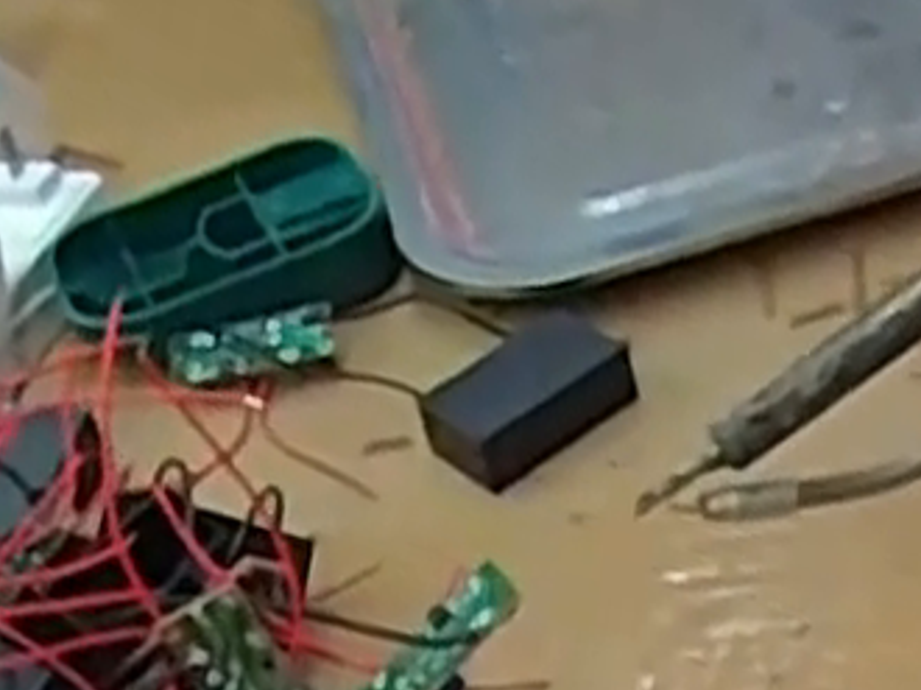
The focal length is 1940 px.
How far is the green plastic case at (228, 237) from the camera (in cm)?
55.3
